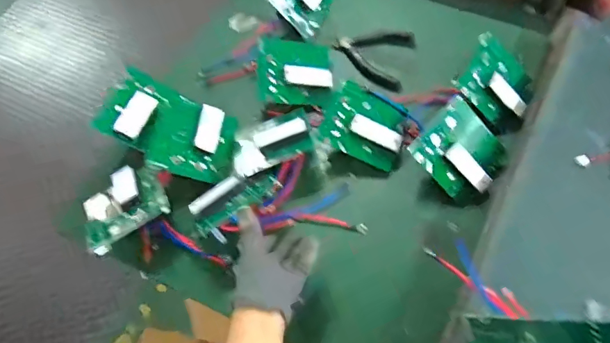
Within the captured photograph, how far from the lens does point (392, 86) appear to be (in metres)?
0.812

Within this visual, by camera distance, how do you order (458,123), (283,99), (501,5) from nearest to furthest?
1. (458,123)
2. (283,99)
3. (501,5)

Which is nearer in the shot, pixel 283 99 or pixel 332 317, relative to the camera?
pixel 332 317

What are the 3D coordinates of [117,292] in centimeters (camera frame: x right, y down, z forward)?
(-59.2, 39.0, 155.2)

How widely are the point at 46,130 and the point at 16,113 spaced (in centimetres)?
12.8

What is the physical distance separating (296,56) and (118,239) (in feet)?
1.432

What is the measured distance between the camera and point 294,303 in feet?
1.766

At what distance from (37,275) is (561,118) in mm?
1613

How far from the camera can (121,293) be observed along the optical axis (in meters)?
1.550

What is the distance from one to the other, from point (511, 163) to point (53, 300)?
1.492m

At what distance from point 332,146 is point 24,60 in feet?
5.654

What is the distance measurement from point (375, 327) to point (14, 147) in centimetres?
156.2

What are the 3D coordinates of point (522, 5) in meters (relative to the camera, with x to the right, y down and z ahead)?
(0.893, -0.676, 1.704)

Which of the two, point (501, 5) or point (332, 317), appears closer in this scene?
point (332, 317)

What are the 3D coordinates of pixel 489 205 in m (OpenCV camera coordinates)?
(0.291, 0.054, 0.672)

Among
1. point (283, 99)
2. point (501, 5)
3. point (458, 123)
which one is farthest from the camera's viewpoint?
point (501, 5)

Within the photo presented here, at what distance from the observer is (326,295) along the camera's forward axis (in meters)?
0.685

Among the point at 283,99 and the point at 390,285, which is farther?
the point at 283,99

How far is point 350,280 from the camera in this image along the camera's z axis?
0.678 meters

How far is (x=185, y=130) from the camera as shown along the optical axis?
29.97 inches

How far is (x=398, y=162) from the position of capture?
70.6 centimetres

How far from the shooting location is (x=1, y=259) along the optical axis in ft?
5.278

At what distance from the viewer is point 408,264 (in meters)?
0.660
